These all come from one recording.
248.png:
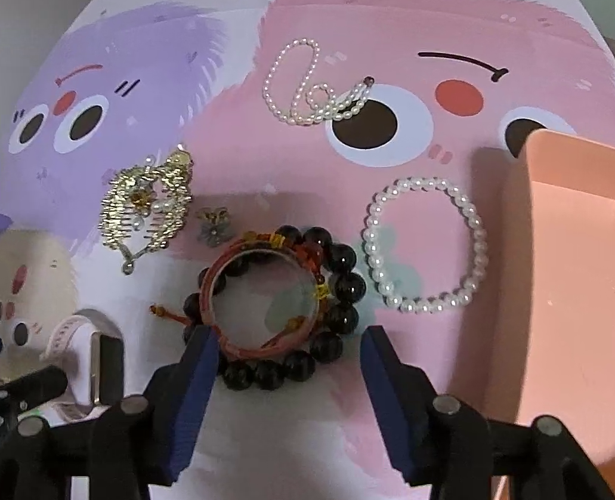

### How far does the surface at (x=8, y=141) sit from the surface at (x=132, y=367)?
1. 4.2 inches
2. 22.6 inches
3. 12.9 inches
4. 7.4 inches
3.

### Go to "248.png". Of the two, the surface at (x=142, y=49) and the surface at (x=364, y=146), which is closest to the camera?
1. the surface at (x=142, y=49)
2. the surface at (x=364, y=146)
2.

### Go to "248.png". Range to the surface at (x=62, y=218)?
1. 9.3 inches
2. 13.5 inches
1.

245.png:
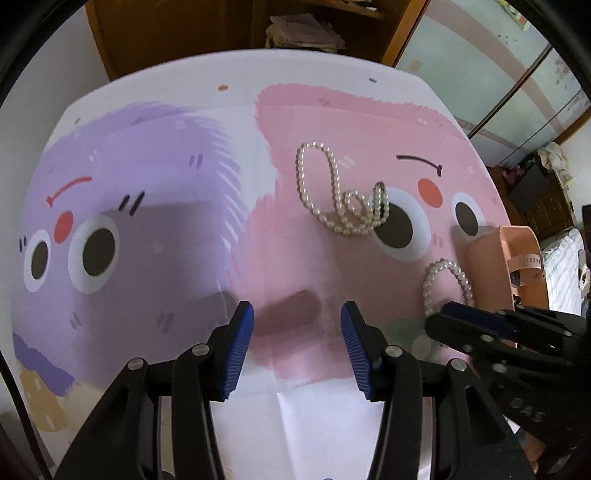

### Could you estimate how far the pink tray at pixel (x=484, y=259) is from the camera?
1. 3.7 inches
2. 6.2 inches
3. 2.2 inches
2.

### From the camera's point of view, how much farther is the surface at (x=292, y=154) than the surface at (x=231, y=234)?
1.1 inches

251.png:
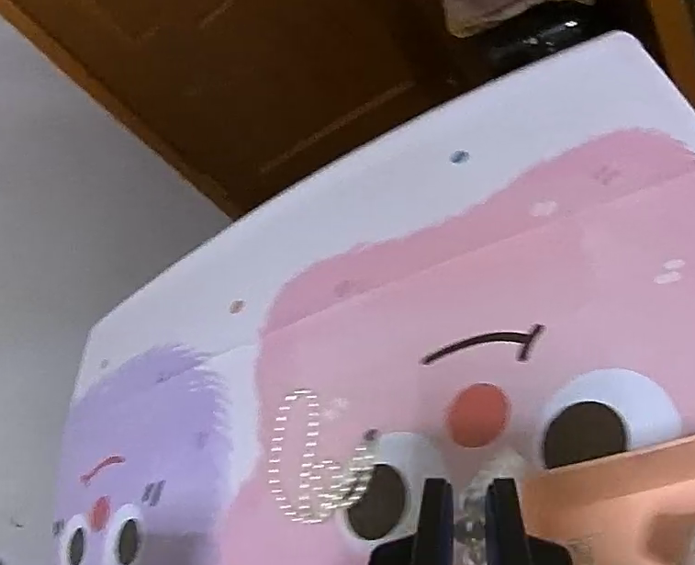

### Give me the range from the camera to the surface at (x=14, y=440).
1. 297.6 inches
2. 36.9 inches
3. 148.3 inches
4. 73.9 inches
2.

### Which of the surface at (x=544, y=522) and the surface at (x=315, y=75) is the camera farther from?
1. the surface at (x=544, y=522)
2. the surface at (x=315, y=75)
2.

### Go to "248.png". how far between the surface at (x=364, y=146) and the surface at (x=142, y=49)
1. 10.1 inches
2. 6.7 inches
1.

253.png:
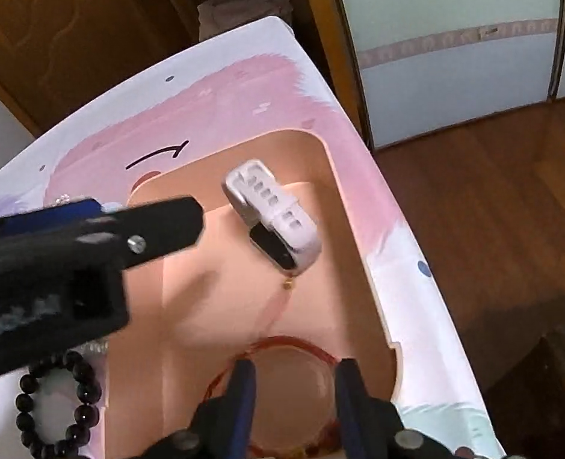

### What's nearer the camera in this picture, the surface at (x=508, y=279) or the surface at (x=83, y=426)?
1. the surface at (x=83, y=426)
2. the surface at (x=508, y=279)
1.

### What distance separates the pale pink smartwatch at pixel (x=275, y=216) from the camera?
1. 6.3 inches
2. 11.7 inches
1.

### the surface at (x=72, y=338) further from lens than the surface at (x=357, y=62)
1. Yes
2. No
2.

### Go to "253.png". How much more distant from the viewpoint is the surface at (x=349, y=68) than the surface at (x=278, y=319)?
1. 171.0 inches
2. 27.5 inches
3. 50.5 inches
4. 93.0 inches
2.

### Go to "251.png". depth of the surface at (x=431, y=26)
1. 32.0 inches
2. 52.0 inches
2.

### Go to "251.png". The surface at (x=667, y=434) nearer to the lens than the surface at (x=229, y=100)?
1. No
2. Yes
2.

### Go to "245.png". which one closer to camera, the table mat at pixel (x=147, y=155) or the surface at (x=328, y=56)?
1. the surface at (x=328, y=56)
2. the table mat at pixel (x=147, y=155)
2.

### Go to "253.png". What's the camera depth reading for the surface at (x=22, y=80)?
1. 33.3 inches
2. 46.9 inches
2.

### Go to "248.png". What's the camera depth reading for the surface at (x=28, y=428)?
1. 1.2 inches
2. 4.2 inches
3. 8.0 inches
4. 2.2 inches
4.

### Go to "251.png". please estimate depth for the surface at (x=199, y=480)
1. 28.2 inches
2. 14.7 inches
2.

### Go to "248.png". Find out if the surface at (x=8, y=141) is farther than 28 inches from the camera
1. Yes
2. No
2.

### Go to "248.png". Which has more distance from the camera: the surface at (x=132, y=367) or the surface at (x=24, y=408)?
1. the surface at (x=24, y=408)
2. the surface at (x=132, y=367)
2.

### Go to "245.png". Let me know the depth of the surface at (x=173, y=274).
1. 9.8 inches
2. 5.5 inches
2.

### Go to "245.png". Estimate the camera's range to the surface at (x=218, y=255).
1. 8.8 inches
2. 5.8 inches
2.

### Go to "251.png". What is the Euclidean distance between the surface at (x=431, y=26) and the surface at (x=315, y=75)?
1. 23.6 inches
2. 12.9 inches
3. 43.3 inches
2.

